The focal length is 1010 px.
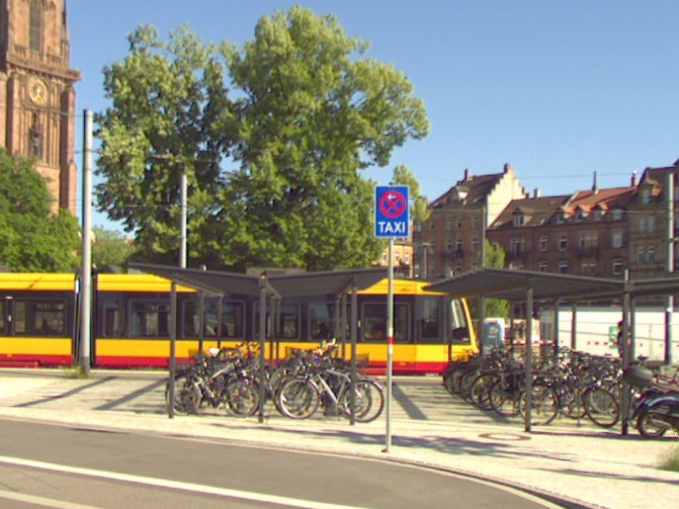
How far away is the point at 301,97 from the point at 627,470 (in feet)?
155

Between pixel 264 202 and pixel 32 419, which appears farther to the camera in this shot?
pixel 264 202

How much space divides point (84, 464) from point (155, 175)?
55.7 meters

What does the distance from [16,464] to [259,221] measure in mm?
50241

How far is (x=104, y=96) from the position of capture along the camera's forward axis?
6325 cm

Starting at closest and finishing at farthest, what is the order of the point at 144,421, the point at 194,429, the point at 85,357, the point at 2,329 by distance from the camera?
the point at 194,429
the point at 144,421
the point at 85,357
the point at 2,329

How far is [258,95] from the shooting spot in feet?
204

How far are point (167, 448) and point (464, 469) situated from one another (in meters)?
3.79

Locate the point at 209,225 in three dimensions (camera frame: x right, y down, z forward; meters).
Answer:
(-7.91, -1.71, 60.56)

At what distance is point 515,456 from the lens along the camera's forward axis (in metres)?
13.1

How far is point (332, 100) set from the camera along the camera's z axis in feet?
207

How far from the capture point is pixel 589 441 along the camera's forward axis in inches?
619

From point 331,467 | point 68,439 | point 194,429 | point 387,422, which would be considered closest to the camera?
point 331,467

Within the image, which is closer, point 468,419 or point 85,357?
point 468,419

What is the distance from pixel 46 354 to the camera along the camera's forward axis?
1274 inches

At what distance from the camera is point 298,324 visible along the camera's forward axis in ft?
107

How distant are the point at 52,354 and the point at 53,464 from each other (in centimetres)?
2228

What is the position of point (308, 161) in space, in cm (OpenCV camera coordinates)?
(-196, -527, 5937)

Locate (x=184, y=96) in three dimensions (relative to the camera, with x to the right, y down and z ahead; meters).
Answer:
(-10.36, -10.17, 66.69)

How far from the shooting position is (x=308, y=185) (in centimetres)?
5782

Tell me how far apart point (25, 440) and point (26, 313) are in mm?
20162

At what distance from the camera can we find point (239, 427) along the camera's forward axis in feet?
52.4

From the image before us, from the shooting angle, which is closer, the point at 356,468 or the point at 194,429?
the point at 356,468
